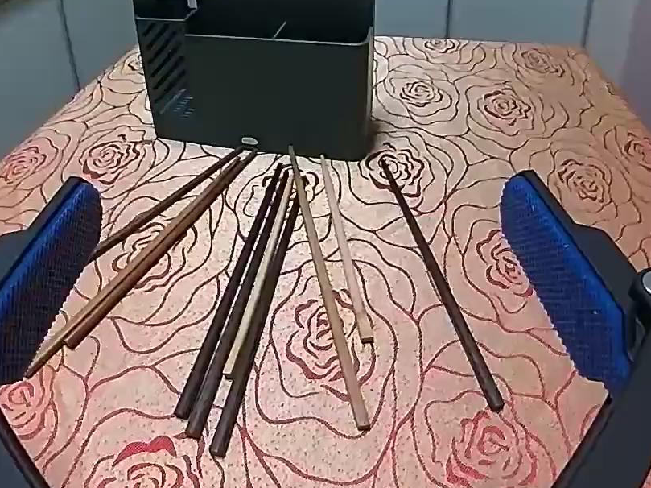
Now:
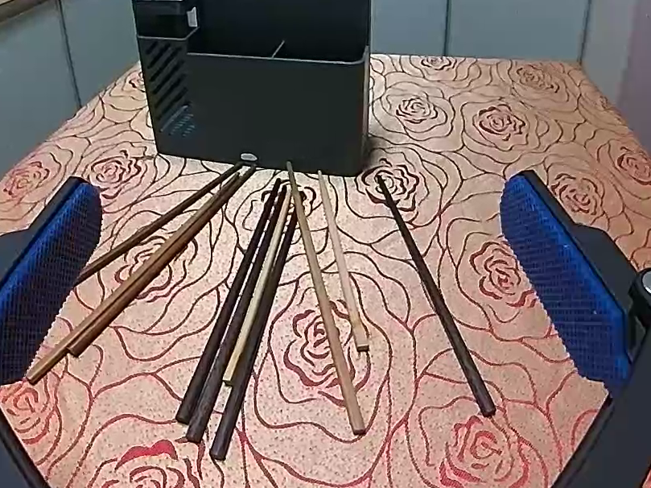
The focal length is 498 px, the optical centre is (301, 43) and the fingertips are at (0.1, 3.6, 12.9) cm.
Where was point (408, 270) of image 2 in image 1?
[413, 258]
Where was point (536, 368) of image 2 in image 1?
[544, 361]
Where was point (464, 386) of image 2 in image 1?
[471, 380]
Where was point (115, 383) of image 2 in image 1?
[112, 377]
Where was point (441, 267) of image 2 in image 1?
[447, 255]
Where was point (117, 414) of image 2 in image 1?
[114, 409]
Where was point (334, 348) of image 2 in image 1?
[337, 339]
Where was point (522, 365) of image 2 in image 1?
[530, 357]
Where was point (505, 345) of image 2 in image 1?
[513, 337]
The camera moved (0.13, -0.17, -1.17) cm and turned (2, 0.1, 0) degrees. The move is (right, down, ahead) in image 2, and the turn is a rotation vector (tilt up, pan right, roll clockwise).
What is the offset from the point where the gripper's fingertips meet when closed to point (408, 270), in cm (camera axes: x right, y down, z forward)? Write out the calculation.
In image 1: (413, 258)
Lens distortion: too large to triangulate
Estimated depth: about 32.9 cm
Right of the camera: about 7.8 cm
Down from the camera: about 16.4 cm
Offset = (right, down, depth) - fingertips = (7.8, 16.4, 32.9) - (0.1, 3.6, 12.9) = (7.7, 12.8, 20.0) cm
Between the fingers? no
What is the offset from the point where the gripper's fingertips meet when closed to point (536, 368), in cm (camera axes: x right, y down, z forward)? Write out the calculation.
In image 1: (544, 361)
Lens distortion: too large to triangulate
Estimated depth: about 23.1 cm
Right of the camera: about 14.4 cm
Down from the camera: about 19.9 cm
Offset = (right, down, depth) - fingertips = (14.4, 19.9, 23.1) - (0.1, 3.6, 12.9) = (14.3, 16.3, 10.2) cm
Between the fingers? no
